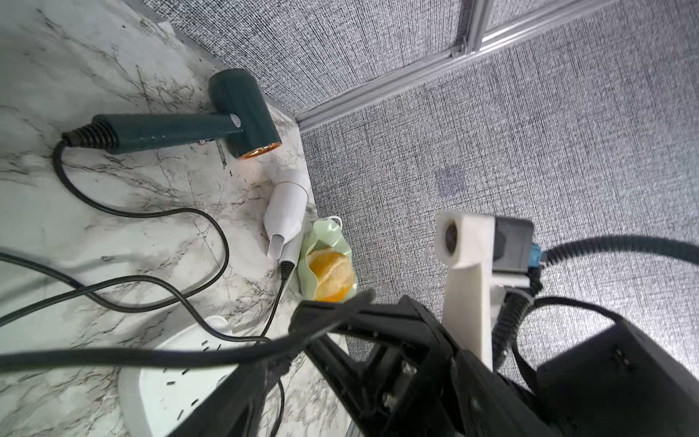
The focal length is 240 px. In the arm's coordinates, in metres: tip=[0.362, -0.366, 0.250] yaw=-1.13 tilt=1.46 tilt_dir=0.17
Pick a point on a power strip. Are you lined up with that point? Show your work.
Power strip: at (170, 381)
Going straight down, the gripper lands: left of the image
Error right in the image ≈ 0.070 m
Error up in the image ≈ 0.030 m
Image right, in the arm's axes = (cos(yaw), sin(yaw)) = (cos(-1.13), sin(-1.13)) = (0.427, -0.904)
Image up, in the arm's axes = (-sin(yaw), cos(yaw)) = (0.904, 0.427)
Move = error right × image right + error up × image up = 0.070 × (0.427, -0.904) + 0.030 × (0.904, 0.427) = (0.057, -0.050) m
Goal = tip + move = (0.362, -0.366) + (0.057, -0.050) = (0.419, -0.416) m
Length of the move = √(0.057² + (-0.050)²) = 0.076 m
Lined up (within 0.02 m)? 0.076 ≥ 0.02, so no
